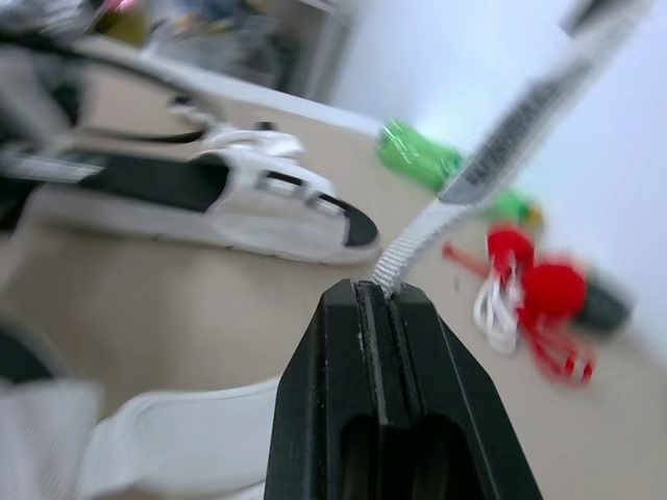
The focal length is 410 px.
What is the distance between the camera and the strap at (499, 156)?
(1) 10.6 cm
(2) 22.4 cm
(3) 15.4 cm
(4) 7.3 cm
4
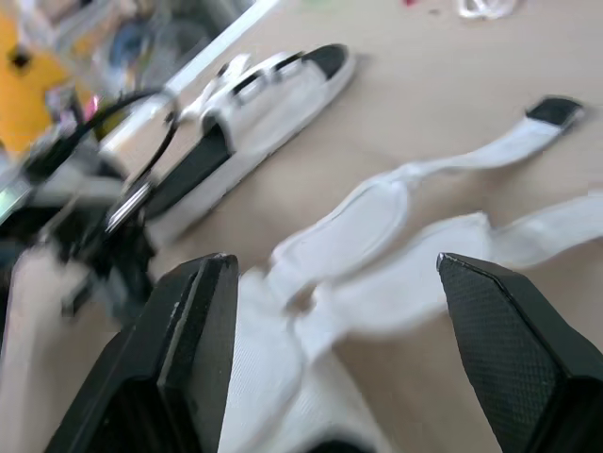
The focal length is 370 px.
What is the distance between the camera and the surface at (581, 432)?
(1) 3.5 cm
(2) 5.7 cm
2
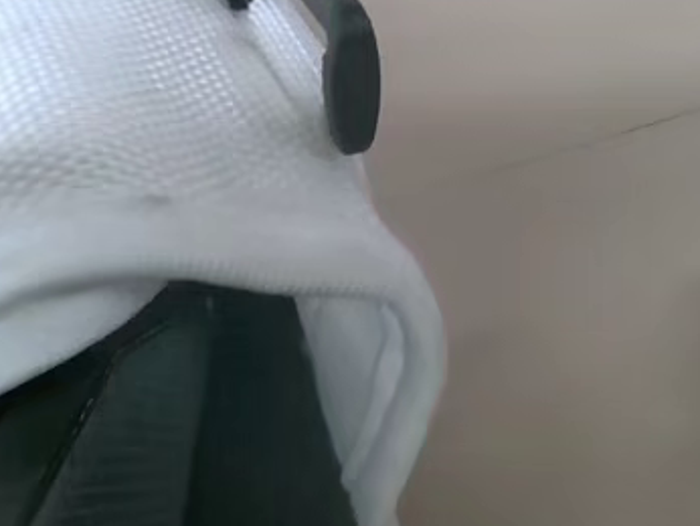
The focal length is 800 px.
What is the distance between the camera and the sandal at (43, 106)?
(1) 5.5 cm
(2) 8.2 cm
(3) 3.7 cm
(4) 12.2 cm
2
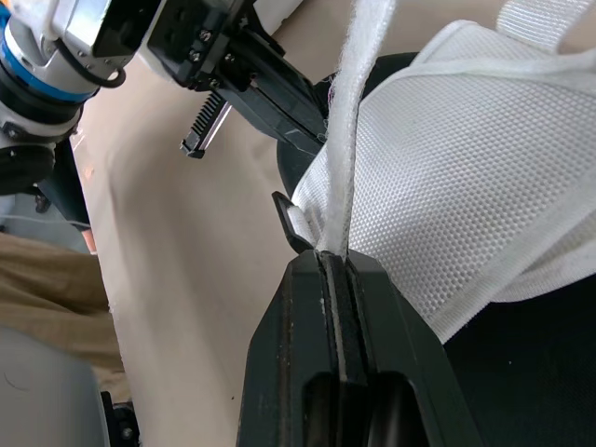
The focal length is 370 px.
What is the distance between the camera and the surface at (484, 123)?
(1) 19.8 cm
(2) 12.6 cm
2
